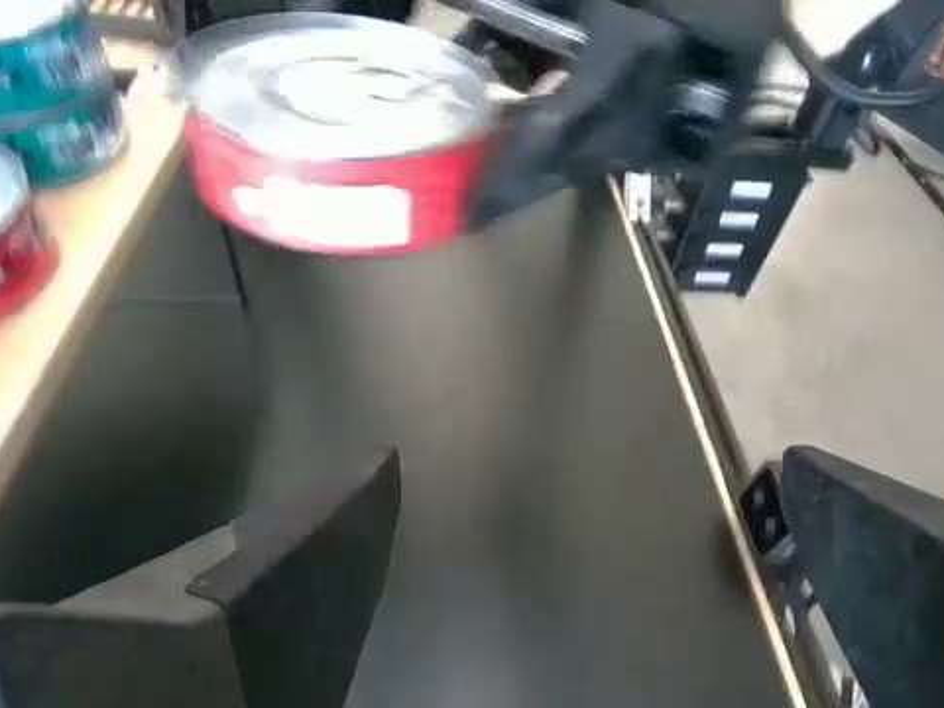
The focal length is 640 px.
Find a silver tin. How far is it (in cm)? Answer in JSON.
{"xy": [331, 87], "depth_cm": 17.4}
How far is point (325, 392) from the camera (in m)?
0.409
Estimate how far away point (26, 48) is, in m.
0.253
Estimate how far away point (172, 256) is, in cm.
46.4
